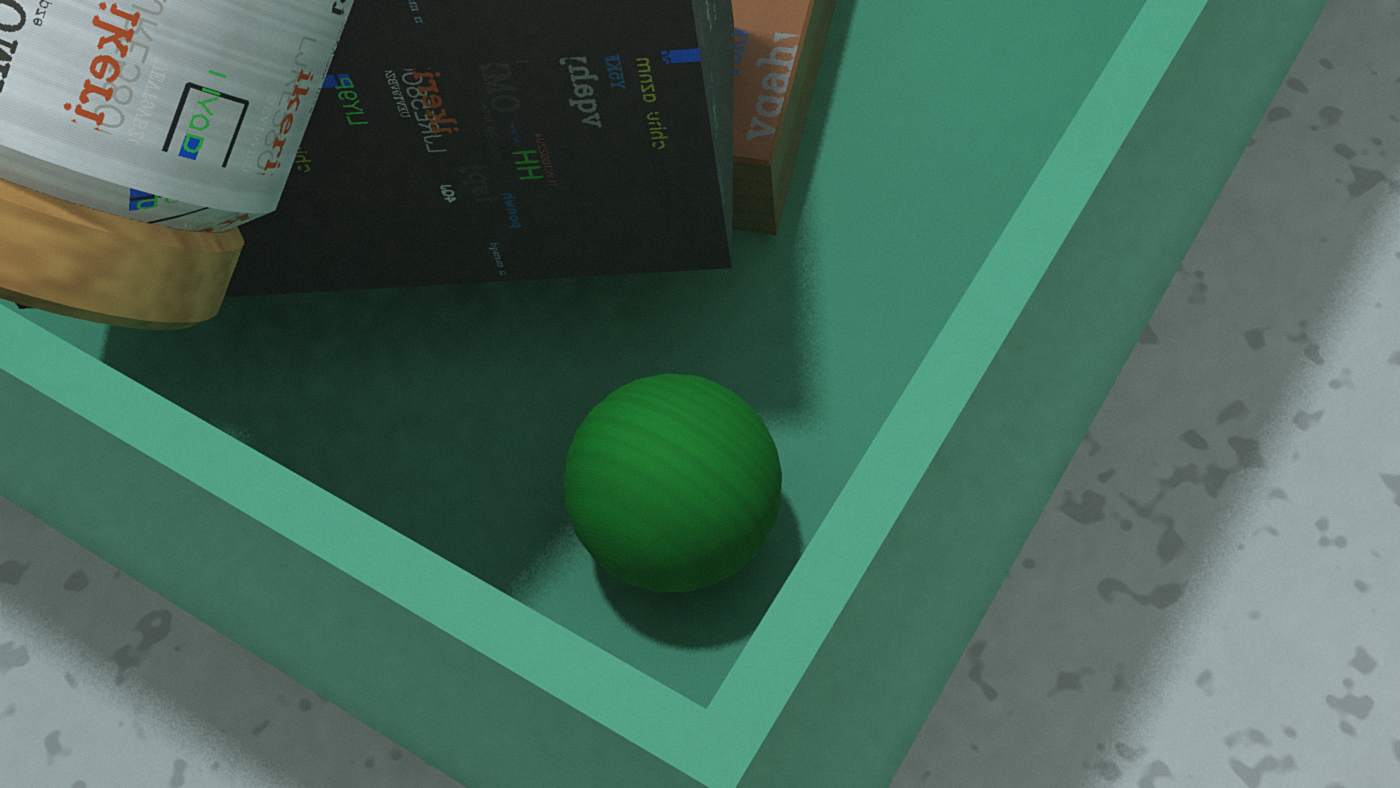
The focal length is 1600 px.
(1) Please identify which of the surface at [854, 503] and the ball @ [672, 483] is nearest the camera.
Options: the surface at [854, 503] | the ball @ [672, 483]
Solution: the surface at [854, 503]
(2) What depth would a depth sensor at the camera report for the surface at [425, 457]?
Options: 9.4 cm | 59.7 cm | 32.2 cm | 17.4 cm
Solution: 32.2 cm
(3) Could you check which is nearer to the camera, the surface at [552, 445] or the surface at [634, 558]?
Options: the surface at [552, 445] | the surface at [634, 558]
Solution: the surface at [634, 558]
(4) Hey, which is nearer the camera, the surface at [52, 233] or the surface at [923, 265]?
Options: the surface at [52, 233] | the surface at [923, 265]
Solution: the surface at [52, 233]
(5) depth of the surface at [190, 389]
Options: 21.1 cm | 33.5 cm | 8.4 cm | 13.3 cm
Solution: 33.5 cm
